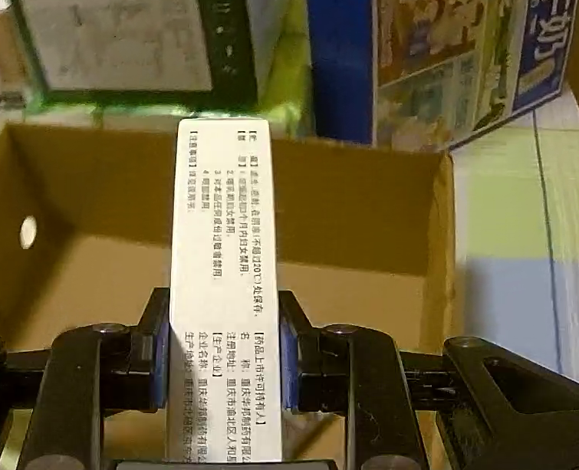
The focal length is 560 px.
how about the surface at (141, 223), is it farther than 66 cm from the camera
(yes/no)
no
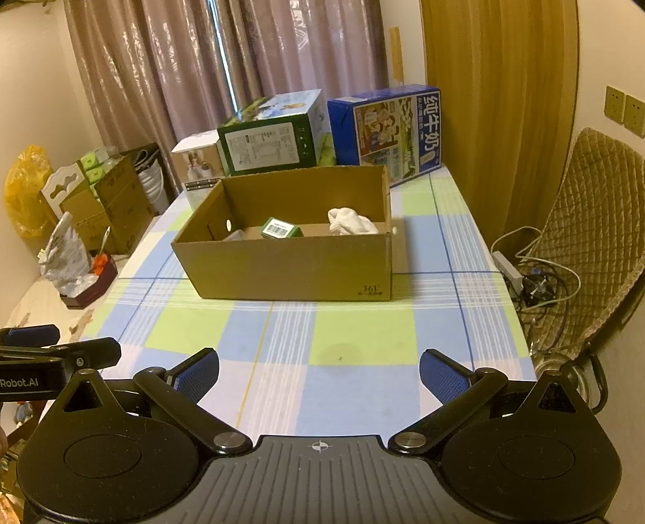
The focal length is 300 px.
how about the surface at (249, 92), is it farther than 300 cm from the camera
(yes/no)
no
